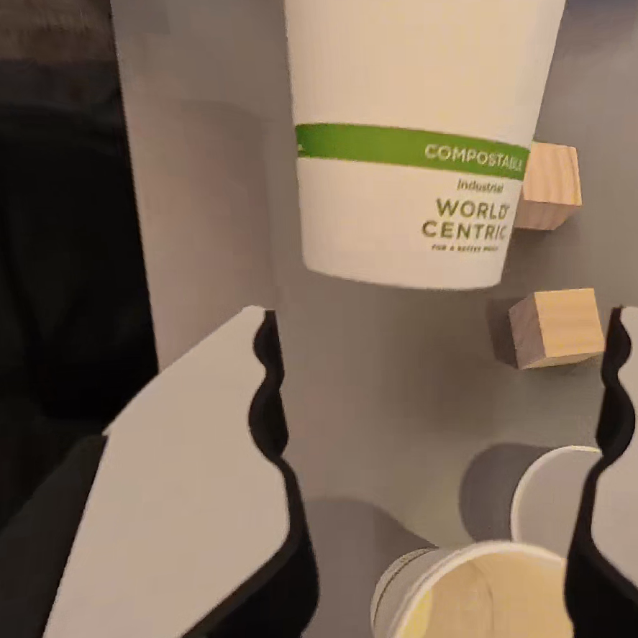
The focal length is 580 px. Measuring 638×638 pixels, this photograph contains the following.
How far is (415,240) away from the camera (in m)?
0.152

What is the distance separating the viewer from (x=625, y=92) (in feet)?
1.296

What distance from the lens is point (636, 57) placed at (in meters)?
0.405

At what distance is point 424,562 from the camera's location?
242 mm

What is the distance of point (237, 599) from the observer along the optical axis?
0.067m

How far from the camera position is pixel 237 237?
1.133 feet

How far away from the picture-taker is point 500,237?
0.527ft

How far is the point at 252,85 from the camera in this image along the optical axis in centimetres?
37.1
